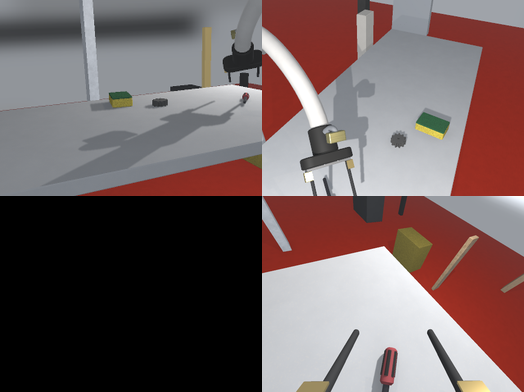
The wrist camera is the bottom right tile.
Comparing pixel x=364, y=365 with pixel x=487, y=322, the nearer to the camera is pixel x=364, y=365.
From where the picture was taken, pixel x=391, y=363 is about 0.17 m away.
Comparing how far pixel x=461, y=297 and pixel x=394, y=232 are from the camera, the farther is pixel x=394, y=232.
